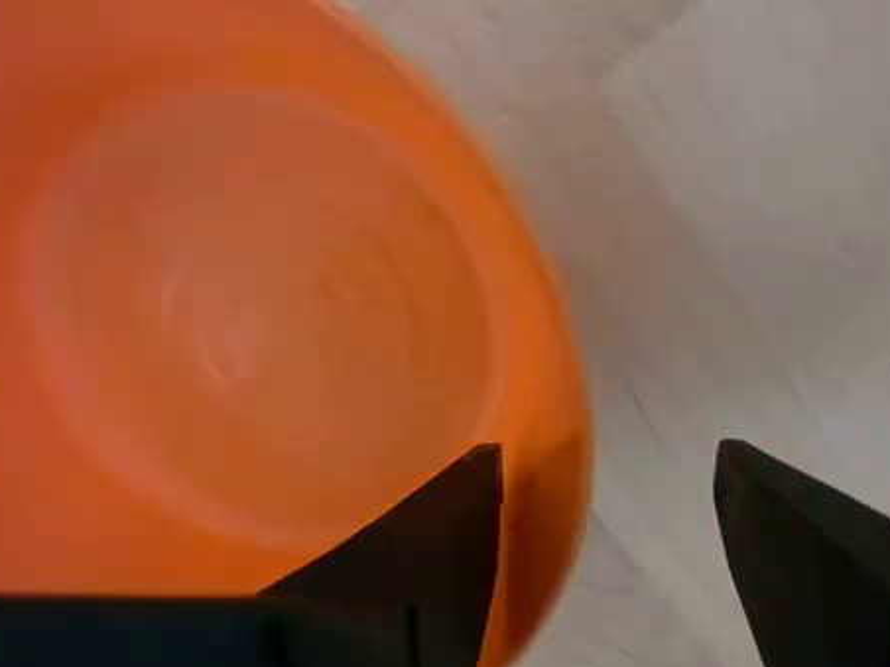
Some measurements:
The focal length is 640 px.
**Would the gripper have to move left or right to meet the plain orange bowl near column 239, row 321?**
left

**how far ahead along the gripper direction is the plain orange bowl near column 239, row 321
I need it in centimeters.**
around 2.2 centimeters

